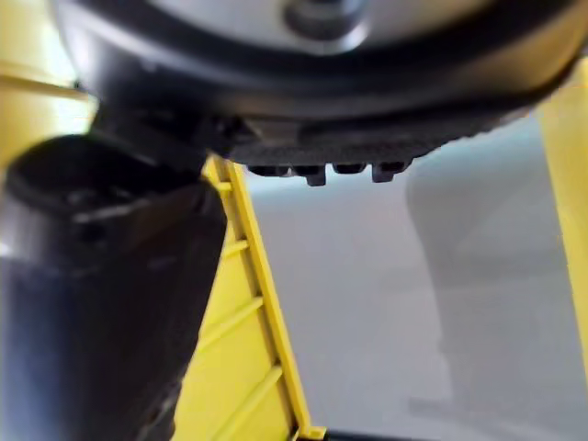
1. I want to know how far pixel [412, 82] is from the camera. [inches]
1.9 in.
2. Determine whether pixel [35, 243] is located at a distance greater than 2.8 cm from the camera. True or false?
True.
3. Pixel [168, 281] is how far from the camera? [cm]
6.1 cm.
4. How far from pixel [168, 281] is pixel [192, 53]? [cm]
4.5 cm.
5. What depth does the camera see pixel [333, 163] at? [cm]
7.5 cm.
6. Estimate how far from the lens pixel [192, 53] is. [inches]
1.8 in.
